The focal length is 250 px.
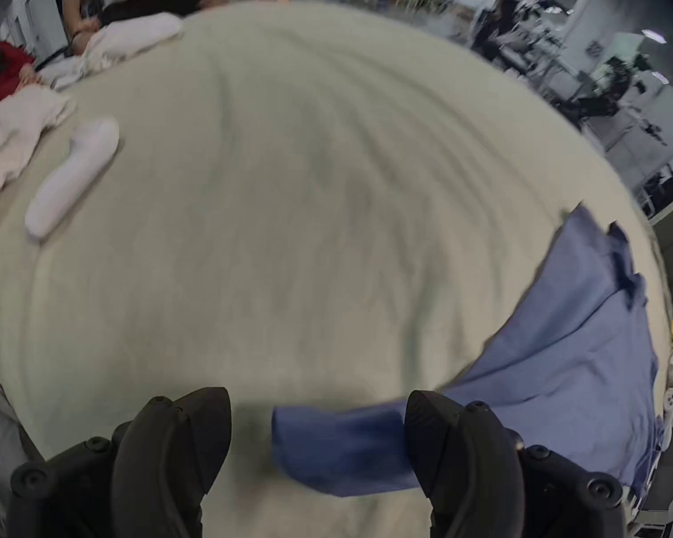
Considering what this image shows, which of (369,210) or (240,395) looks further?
(369,210)

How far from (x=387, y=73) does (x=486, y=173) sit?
0.193 m

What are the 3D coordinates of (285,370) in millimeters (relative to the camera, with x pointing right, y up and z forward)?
(-26, -51, 118)

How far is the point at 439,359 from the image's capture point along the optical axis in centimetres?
13.7

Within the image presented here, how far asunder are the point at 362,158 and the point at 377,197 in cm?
4.0

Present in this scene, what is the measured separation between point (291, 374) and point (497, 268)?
0.552 ft

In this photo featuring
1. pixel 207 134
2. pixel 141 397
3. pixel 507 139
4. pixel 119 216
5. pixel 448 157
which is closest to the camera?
pixel 141 397

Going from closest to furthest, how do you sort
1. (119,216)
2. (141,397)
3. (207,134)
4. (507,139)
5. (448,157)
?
(141,397)
(119,216)
(207,134)
(448,157)
(507,139)

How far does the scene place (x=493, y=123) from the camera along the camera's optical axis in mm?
294

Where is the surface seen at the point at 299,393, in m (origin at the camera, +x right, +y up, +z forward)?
(-0.018, -0.063, 0.116)

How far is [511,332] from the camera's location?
16.1cm

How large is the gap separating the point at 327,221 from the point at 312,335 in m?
0.071

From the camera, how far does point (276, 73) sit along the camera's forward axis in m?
0.235

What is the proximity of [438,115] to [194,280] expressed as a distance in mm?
304

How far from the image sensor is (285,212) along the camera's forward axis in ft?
0.505

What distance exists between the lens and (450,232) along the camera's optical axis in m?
0.174

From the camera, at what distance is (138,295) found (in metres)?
0.116

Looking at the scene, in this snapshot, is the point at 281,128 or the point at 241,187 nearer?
the point at 241,187

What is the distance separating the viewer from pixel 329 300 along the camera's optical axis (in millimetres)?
138

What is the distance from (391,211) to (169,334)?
16.0cm

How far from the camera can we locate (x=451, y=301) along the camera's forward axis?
0.150 meters

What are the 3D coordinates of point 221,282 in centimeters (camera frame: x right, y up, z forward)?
(-6.3, -0.7, 12.9)

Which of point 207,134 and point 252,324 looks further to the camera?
point 207,134
